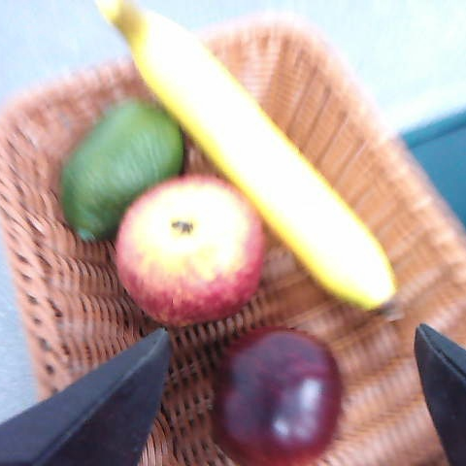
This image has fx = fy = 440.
For my lab report, what is the width of the red apple at column 190, row 242?
Answer: I'd estimate 66 mm.
Measure the straight-line distance from the banana at column 194, row 86 to the red apple at column 190, row 242.
Answer: It's about 86 mm.
When you look at this picture and think about how far things are from the camera, which would you say is nearer, the green fruit or the red apple at column 190, row 242?
Answer: the red apple
Give the depth of the banana relative to the camera.
Answer: I'd estimate 227 mm.
